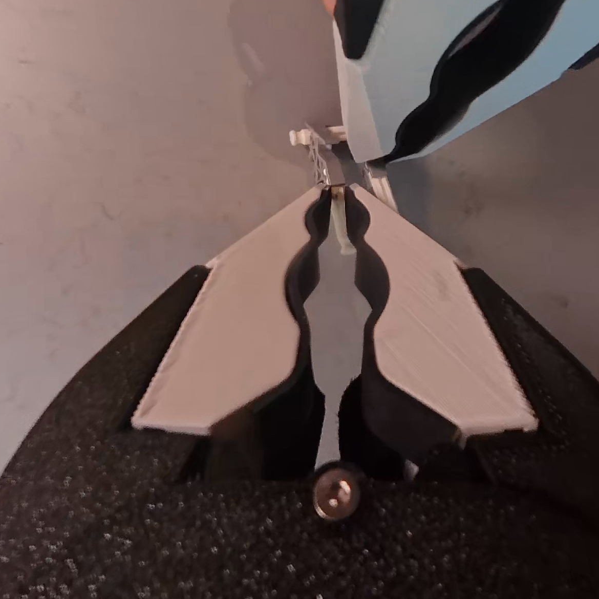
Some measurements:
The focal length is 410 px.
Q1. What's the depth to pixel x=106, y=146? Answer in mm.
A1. ~166 millimetres

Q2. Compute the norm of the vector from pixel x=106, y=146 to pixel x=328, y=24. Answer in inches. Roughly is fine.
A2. ~4 inches

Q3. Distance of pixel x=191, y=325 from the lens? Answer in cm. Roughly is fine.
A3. ~9 centimetres

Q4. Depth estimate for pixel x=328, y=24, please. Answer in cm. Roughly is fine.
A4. ~15 centimetres

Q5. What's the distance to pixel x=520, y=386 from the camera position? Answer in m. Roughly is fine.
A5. ~0.07 metres

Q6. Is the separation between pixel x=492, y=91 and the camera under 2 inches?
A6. no

